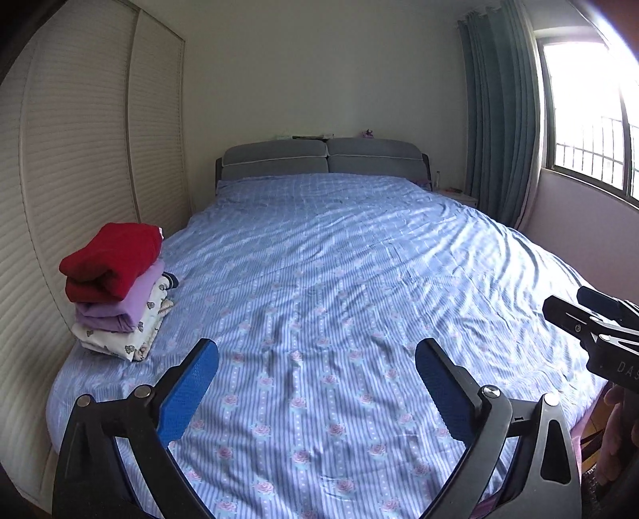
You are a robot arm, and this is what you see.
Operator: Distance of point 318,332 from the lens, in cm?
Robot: It's 46 centimetres away.
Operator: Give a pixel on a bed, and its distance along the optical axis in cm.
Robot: 339,260, 68 centimetres
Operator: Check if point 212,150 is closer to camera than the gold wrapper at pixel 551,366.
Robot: I can't spot any gold wrapper.
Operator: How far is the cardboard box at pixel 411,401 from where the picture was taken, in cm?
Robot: There isn't a cardboard box in this view.
